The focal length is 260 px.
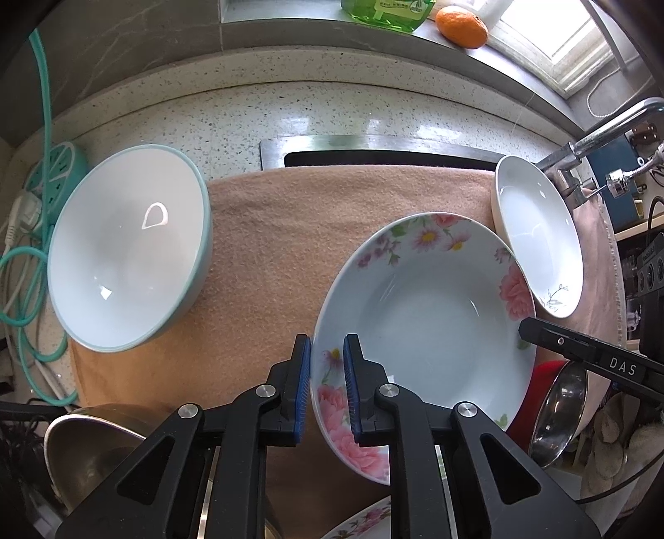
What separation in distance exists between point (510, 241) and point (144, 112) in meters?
0.394

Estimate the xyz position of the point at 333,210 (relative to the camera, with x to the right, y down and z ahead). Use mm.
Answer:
(4, -45, 173)

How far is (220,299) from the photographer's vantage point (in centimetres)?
14.7

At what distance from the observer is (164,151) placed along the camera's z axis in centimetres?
10.2

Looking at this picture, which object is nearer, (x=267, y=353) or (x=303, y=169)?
(x=267, y=353)

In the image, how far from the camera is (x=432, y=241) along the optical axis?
0.486ft

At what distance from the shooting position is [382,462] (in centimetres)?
11.8

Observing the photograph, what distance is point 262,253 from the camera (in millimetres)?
158

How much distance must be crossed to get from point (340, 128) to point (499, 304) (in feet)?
0.721

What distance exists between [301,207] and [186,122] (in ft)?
0.572

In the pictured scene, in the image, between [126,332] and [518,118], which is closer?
[126,332]

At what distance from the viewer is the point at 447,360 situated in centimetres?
15.8

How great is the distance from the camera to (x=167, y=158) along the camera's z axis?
10.3cm

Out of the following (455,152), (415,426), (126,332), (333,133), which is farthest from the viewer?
(455,152)

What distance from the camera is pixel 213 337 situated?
0.464ft

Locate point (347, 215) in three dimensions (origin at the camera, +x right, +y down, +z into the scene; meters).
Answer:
(0.014, -0.042, 0.174)

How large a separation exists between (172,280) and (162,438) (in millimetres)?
91
